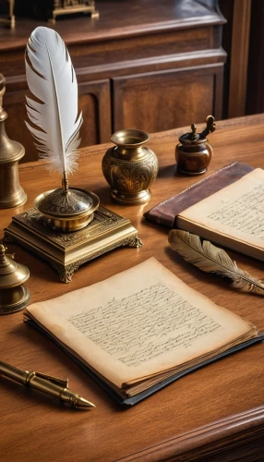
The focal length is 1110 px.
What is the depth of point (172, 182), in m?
1.719
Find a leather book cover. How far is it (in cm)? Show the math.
Pixel: (196, 193)
Edge pixels: (150, 220), (246, 164)
Apparent size = sqrt((246 - 150)^2 + (220 - 164)^2) = 111 px
True size: about 16.8 cm
Depth = focal length * true size / apparent size = 1110 * 16.8 / 111 = 168.0 cm
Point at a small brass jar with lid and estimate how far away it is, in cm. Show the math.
Pixel: (195, 150)
Edge pixels: (185, 174), (209, 115)
Apparent size = sqrt((209 - 185)^2 + (174 - 115)^2) = 64 px
True size: about 9.7 cm
Depth = focal length * true size / apparent size = 1110 * 9.7 / 64 = 168.2 cm
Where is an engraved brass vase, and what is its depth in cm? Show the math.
Pixel: (130, 167)
Edge pixels: (129, 129), (131, 203)
Apparent size = sqrt((131 - 129)^2 + (203 - 129)^2) = 74 px
True size: about 10.8 cm
Depth = focal length * true size / apparent size = 1110 * 10.8 / 74 = 162.0 cm
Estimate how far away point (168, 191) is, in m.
1.690
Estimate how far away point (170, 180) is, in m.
1.726
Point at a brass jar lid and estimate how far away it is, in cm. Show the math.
Pixel: (67, 208)
Edge pixels: (35, 208), (97, 208)
Apparent size = 97 - 35 = 62 px
True size: about 8.4 cm
Depth = focal length * true size / apparent size = 1110 * 8.4 / 62 = 150.4 cm
